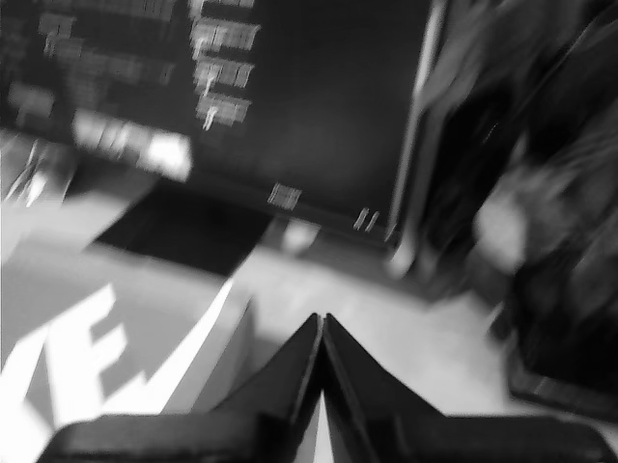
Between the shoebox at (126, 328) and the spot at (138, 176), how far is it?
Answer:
379 millimetres
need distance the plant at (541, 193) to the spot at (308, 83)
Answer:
190 millimetres
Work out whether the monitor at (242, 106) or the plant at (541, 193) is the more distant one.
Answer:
the monitor
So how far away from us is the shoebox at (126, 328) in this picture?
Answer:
326 millimetres
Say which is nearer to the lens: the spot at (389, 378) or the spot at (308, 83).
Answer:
the spot at (389, 378)
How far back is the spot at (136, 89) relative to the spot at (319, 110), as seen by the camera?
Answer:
67 millimetres
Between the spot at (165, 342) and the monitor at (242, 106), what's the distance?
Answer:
203 millimetres
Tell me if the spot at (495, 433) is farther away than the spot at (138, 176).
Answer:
no
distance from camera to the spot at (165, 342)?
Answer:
317 millimetres
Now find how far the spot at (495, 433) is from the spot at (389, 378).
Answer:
38 millimetres
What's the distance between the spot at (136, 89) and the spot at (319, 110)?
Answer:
188 millimetres
